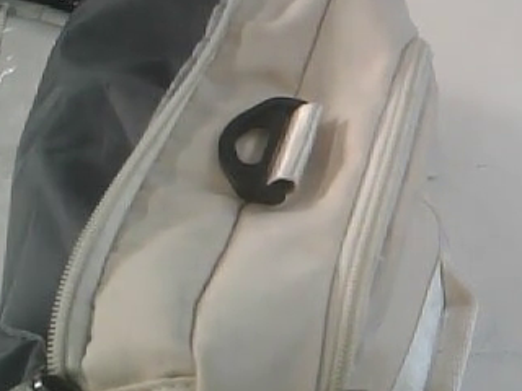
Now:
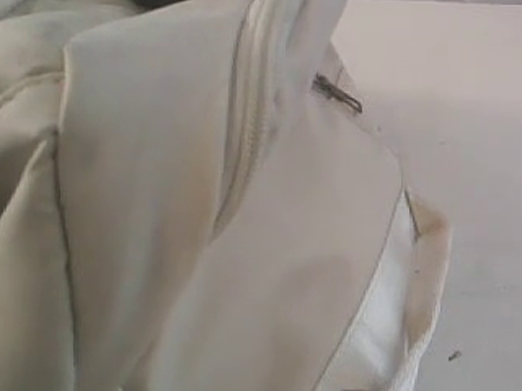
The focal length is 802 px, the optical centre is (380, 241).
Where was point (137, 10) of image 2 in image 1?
[238, 203]
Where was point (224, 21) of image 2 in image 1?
[319, 275]
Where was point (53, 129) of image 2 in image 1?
out of view
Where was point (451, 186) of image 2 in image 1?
[480, 222]
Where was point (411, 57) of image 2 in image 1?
[462, 41]
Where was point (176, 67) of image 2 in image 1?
[280, 344]
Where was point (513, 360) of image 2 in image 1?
out of view
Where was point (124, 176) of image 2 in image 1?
out of view
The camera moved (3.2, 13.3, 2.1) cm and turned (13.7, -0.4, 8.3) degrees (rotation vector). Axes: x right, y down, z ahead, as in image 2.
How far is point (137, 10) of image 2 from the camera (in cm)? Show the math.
Same point in image 1: (238, 203)
Lens distortion: small
Corrected for the turn = (238, 203) rotated by (-13.7, 0.4, -8.3) degrees = (251, 417)
Disparity in y = 417 - 10 = 407 px
Pixels from centre = 417 - 241 = 176 px
Depth = (focal length * move down - pixels from centre * move ahead) / disparity = (802 * 13.3 - 176 * 2.1) / 407 = (10666.6 - 369.6) / 407 = 10297 / 407 = 25.3 cm
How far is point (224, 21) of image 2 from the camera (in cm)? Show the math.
Same point in image 1: (319, 275)
Lens distortion: small
Corrected for the turn = (319, 275) rotated by (-13.7, 0.4, -8.3) degrees = (342, 481)
Disparity in y = 481 - 21 = 460 px
Pixels from centre = 481 - 241 = 240 px
Depth = (focal length * move down - pixels from centre * move ahead) / disparity = (802 * 13.3 - 240 * 2.1) / 460 = (10666.6 - 504) / 460 = 10162.6 / 460 = 22.1 cm
